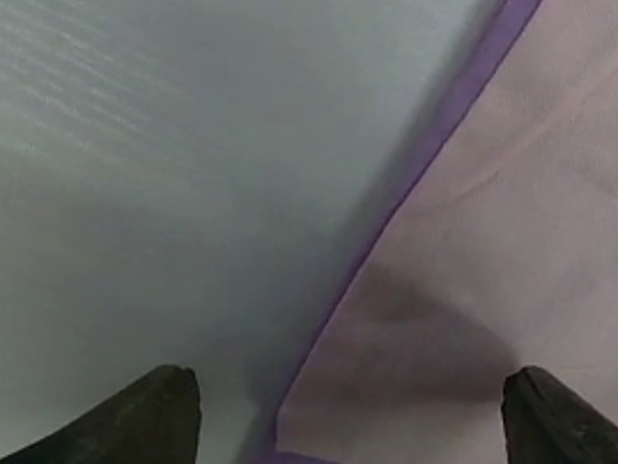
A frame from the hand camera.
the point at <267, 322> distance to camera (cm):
15
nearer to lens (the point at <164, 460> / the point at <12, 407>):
point at <164, 460>
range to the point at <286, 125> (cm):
14
